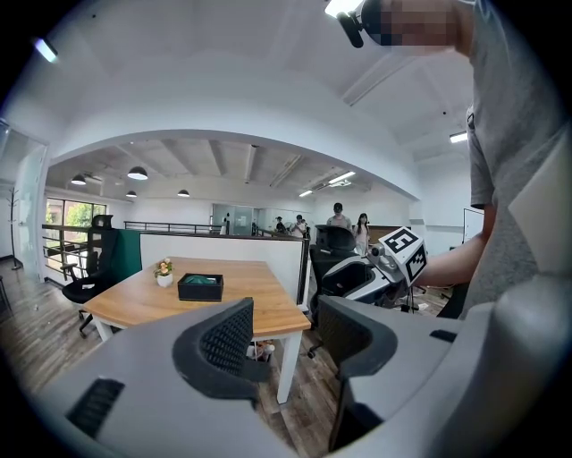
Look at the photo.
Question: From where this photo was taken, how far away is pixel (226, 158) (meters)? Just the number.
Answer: 4.828

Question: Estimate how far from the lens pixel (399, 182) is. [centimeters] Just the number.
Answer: 226.4

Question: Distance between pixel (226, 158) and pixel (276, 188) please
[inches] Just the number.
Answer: 107.7

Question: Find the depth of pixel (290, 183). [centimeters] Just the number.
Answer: 643.2

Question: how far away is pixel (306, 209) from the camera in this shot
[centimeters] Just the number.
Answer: 681.6

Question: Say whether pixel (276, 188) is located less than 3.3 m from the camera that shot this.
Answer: No.

